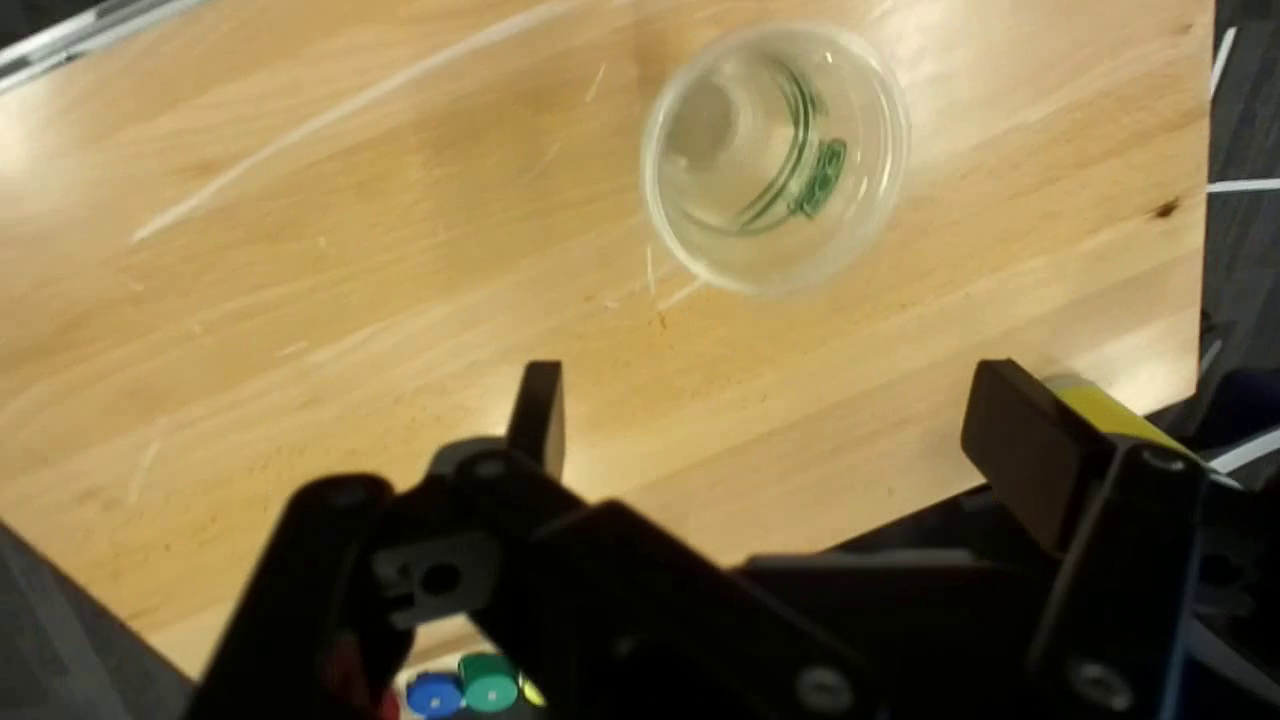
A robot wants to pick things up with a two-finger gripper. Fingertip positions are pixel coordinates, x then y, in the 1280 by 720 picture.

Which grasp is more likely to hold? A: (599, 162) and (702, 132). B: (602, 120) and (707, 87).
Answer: A

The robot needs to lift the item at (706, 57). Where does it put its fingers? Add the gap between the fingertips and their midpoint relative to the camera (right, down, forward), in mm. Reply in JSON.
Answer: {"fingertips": [[631, 227], [685, 206]], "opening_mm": 30, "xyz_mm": [8, -76, 378]}

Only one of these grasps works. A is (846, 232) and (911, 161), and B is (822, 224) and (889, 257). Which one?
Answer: B

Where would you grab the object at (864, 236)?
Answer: [[854, 189], [899, 209]]

